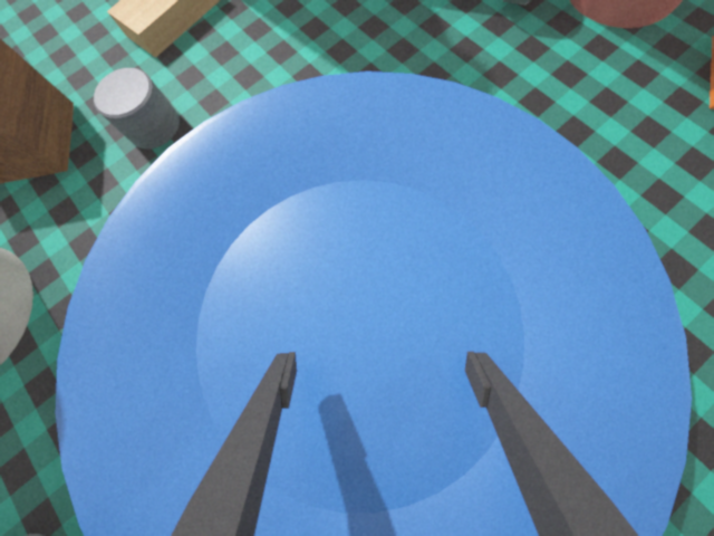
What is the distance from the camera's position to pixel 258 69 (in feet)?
0.68

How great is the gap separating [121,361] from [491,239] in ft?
0.54

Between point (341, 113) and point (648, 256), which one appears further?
point (341, 113)

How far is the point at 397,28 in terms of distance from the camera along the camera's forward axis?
0.21 m

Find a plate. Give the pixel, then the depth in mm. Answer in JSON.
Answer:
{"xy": [375, 316], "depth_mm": 158}

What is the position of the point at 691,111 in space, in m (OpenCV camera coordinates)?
(0.159, -0.075, 0.178)

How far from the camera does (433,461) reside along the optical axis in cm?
14.1

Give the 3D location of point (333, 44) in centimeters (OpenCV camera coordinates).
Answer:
(-1.3, -12.5, 20.9)

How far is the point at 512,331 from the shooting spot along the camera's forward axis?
152mm

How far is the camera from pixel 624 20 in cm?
19.1

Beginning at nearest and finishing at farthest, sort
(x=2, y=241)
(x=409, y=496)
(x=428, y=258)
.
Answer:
(x=409, y=496)
(x=428, y=258)
(x=2, y=241)

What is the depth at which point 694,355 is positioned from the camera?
0.15 m

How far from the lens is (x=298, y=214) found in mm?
175

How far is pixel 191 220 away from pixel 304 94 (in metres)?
0.08

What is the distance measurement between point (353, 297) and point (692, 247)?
0.15 meters

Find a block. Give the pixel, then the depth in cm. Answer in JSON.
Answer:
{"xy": [157, 20], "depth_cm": 20.6}

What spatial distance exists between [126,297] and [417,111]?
0.508ft

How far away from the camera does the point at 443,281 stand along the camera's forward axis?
160 millimetres

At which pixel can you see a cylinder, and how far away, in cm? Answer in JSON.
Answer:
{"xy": [136, 107], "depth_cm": 17.4}

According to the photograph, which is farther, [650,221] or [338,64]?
[338,64]
